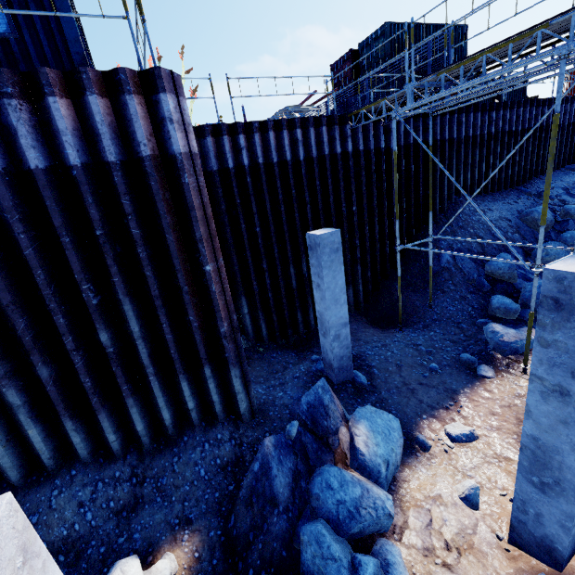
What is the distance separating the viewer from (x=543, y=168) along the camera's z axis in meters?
16.0

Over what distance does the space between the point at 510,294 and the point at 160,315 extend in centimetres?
1198

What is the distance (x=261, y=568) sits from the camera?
4448mm

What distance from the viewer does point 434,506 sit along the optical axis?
4842 mm

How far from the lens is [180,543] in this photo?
496 centimetres

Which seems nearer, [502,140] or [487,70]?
[487,70]

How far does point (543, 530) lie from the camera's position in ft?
12.5

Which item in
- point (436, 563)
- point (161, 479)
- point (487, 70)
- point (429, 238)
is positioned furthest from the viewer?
point (429, 238)

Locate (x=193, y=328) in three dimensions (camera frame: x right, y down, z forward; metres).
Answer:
(-1.84, 0.80, 5.77)

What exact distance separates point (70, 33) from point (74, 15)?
221 cm

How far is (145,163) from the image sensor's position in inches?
189

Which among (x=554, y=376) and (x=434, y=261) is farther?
(x=434, y=261)

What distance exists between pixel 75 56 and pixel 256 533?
374 inches

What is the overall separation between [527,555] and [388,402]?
3.68 meters

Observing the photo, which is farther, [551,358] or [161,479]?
[161,479]

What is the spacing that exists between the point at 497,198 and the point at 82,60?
54.7 feet

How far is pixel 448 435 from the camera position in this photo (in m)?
6.41

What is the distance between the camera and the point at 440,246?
12791mm

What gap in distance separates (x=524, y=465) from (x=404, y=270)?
9.98m

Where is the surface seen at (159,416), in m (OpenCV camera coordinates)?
(-2.60, 2.62, 5.97)

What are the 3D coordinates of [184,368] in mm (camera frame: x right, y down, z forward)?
(-2073, 1623, 5912)

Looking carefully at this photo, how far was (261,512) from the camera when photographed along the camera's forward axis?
188 inches

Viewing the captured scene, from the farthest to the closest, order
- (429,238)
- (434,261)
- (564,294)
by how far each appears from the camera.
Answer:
(434,261) > (429,238) > (564,294)
